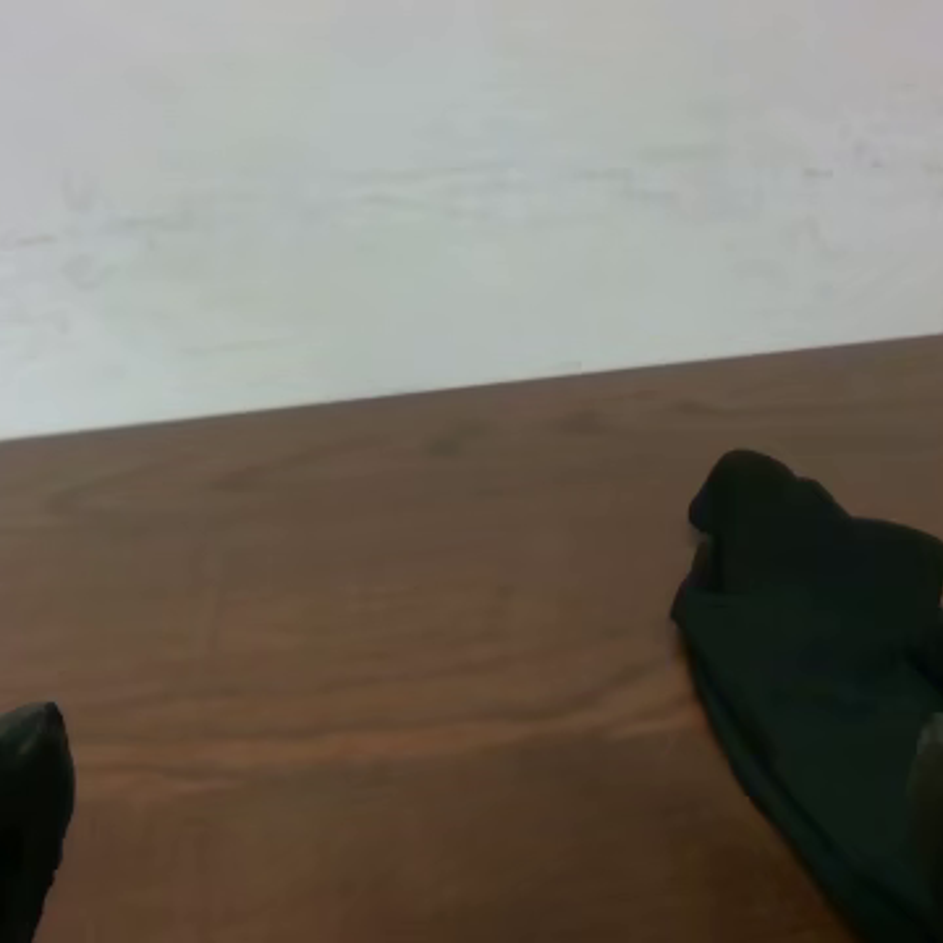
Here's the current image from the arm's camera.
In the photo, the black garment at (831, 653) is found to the right of the gripper.
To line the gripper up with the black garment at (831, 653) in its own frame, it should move 12.3cm right and 11.8cm down.
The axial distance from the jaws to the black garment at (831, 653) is 18.2cm.
